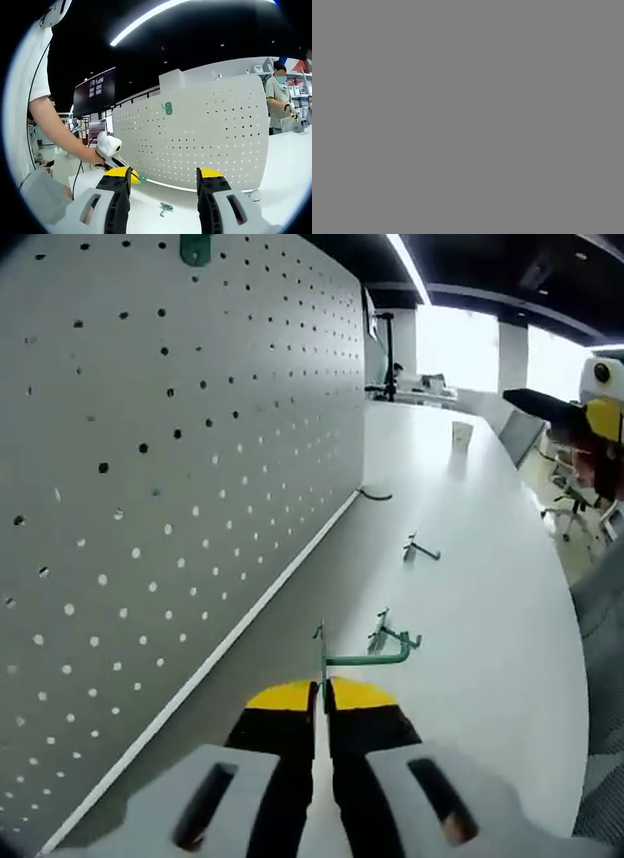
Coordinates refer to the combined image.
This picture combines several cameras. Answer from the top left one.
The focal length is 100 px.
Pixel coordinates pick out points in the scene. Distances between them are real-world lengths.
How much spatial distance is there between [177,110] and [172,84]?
2.773 meters

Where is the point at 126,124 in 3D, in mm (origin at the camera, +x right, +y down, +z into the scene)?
(-171, 21, 492)

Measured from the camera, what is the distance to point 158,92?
3681mm

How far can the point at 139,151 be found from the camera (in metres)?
0.448

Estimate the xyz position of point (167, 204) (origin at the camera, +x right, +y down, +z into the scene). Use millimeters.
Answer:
(19, 258, 233)

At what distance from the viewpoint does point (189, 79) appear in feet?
9.044

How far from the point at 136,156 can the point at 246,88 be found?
1.689 ft

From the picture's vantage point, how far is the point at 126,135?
49.7 cm

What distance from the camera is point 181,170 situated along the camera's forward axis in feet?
1.094

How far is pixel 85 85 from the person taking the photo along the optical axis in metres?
0.773

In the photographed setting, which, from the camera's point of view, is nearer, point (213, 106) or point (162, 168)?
point (213, 106)

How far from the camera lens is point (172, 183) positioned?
0.358 meters

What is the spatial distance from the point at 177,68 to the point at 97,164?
3172mm

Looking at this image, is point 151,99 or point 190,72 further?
point 190,72

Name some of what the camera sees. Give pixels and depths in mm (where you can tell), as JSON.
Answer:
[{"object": "person", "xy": [279, 97]}, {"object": "pegboard", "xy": [205, 141], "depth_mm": 287}, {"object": "green hook", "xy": [142, 180], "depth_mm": 292}]

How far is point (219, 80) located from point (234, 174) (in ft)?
0.962

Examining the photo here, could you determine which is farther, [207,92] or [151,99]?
[151,99]

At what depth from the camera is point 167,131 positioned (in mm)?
361
